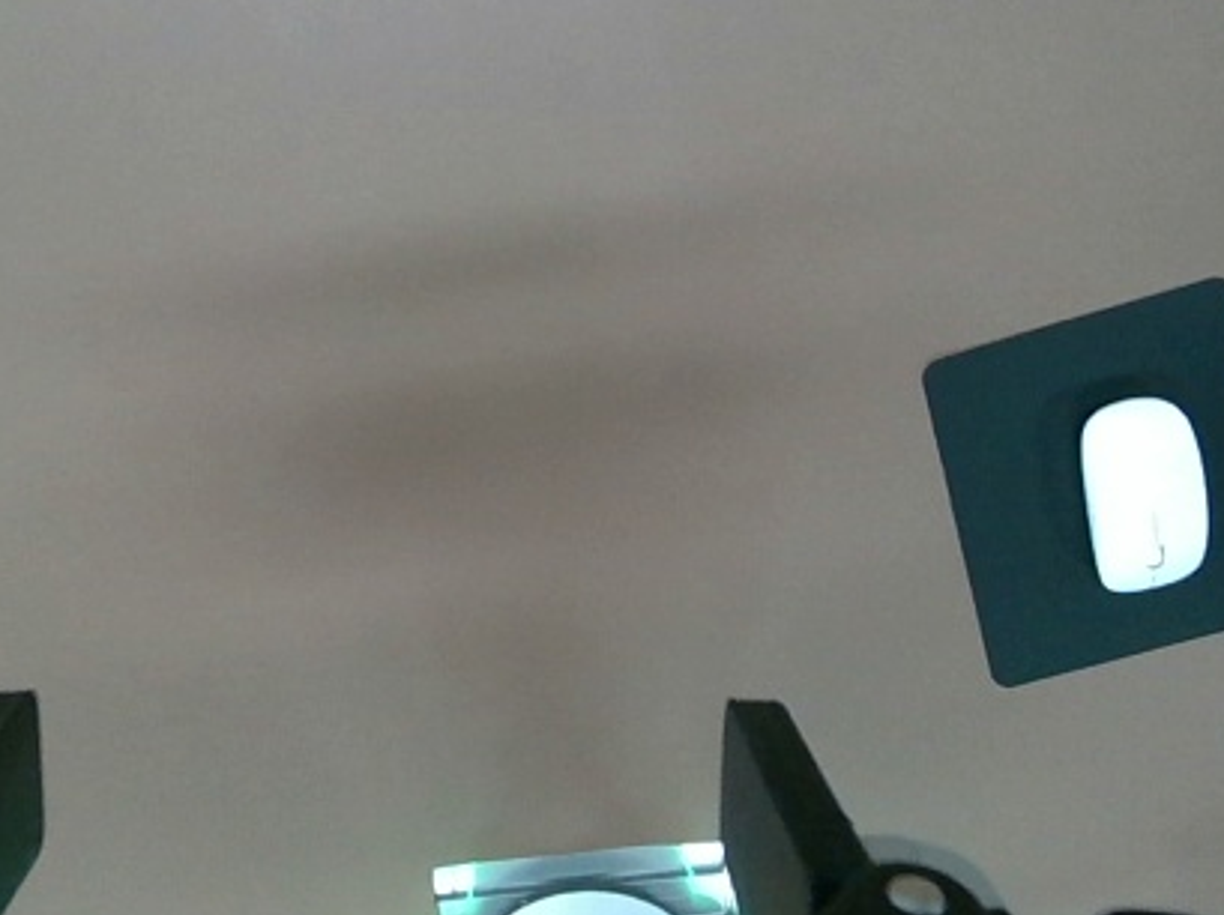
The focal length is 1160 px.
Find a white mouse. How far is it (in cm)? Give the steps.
Position in the image: (1144, 473)
Endpoints: (1088, 501), (1204, 485)
Apparent size = √((1204 − 1088)² + (501 − 485)²) = 117 px
Real size ≈ 5.9 cm
Distance from the camera = focal length × real size / apparent size = 1160 × 5.9 / 117 = 58.5 cm
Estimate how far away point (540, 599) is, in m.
0.644
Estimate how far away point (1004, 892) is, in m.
0.688
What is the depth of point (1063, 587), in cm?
63.1
